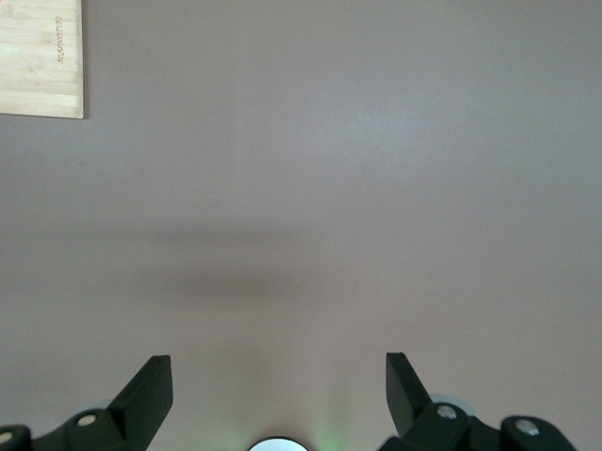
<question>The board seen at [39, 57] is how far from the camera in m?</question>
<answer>0.593</answer>
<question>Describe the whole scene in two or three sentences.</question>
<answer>A mostly empty, smooth grey surface is seen from a gripper's camera, with part of a pale wooden board in the top left corner. Two black gripper fingers reach in from the bottom corners, and a bright white rounded shape with a faint green glow sits between them at the bottom edge.</answer>
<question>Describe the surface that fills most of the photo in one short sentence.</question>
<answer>It is a plain, smooth grey surface with a soft sheen.</answer>
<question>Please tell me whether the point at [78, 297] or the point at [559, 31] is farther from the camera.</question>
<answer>point at [78, 297]</answer>
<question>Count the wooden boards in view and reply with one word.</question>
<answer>One</answer>
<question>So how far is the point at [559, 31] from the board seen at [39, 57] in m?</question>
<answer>0.845</answer>
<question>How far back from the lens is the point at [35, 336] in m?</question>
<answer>0.685</answer>
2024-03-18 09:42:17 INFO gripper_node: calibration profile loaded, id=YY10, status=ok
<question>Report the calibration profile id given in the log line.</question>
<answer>The id is YY10</answer>
